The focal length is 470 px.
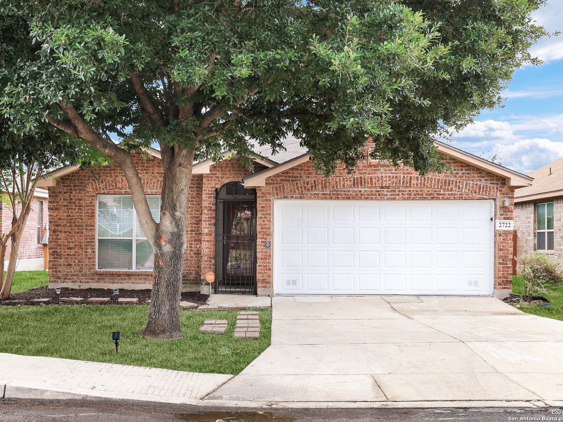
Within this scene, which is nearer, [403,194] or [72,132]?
[72,132]

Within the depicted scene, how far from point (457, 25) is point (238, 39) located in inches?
136

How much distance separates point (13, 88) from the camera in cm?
573

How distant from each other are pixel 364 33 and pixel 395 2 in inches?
28.5

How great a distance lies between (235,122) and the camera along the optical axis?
805 centimetres

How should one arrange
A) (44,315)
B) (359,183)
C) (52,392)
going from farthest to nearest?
(359,183)
(44,315)
(52,392)

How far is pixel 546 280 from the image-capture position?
39.1 feet

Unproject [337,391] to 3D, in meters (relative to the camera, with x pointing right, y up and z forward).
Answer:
(0.61, -1.96, 5.16)

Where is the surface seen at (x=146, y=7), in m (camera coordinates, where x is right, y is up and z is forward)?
(-1.78, 2.67, 6.20)

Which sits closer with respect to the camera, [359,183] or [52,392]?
[52,392]

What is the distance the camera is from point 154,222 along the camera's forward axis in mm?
7755

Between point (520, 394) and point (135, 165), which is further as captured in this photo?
point (135, 165)

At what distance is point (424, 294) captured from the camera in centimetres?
1198

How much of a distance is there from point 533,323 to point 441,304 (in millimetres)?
2337

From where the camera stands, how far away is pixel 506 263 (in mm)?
11733

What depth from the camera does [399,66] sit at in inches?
234

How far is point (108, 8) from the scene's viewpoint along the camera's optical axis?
5867 mm

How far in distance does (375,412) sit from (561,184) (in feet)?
50.4

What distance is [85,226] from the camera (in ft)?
41.9

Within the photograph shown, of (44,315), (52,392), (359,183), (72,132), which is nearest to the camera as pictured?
(52,392)

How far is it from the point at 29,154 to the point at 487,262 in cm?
1082

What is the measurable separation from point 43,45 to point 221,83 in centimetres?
207

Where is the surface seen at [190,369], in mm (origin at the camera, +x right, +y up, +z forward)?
(-1127, -1977, 5890)
